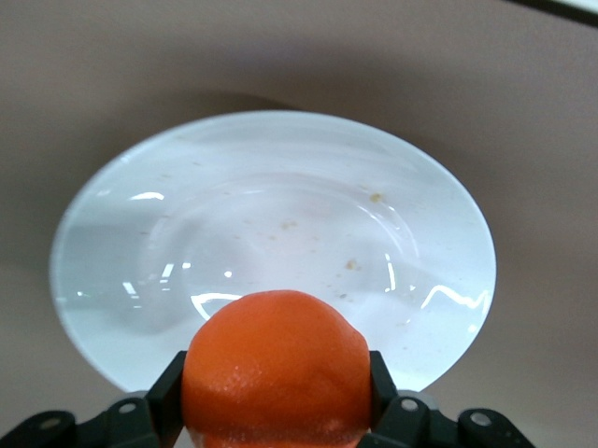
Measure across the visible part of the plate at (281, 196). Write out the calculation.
Physical size ≈ 21.5 cm
Edge pixels: (51, 252), (493, 251)
Size in pixels = sqrt((493 - 51)^2 + (252 - 251)^2) = 442 px
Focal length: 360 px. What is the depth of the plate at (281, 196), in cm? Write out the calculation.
Distance from the camera = focal length * physical size / size in pixels = 360 * 21.5 / 442 = 17.5 cm
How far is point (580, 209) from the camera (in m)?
0.204
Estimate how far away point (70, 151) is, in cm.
17.2
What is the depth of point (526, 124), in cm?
17.5
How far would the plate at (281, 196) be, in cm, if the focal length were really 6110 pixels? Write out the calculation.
Distance from the camera = focal length * physical size / size in pixels = 6110 * 21.5 / 442 = 297.2 cm
